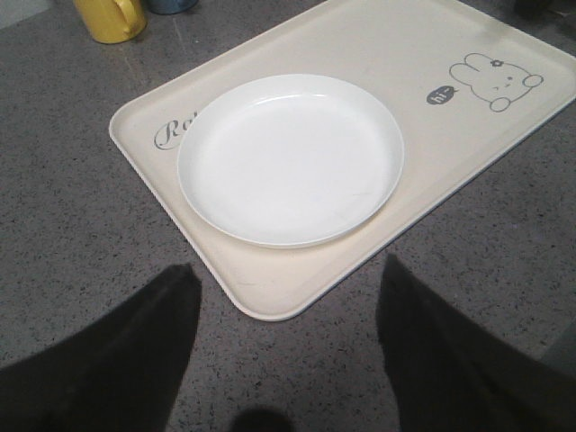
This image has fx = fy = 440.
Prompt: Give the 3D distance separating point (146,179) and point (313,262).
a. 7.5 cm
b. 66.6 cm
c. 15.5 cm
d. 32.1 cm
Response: c

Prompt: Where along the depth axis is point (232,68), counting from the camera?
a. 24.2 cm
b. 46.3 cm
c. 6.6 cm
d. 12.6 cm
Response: b

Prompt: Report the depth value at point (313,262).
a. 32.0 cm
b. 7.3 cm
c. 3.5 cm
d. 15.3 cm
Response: a

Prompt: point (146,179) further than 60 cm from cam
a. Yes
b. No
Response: b

